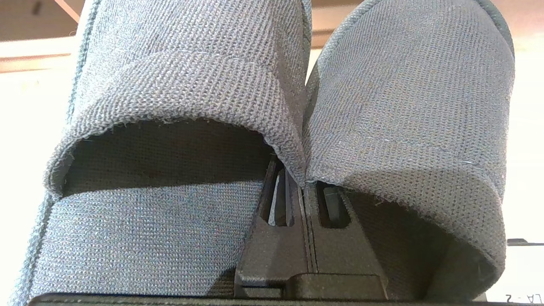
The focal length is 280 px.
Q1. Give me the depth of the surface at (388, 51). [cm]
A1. approx. 13.6 cm

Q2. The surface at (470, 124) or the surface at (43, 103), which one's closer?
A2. the surface at (470, 124)

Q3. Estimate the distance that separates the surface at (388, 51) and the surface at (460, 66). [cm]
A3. approx. 3.3 cm

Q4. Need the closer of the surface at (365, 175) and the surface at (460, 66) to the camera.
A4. the surface at (365, 175)

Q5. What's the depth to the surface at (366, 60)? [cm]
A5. approx. 13.6 cm

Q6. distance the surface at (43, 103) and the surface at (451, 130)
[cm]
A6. approx. 98.2 cm

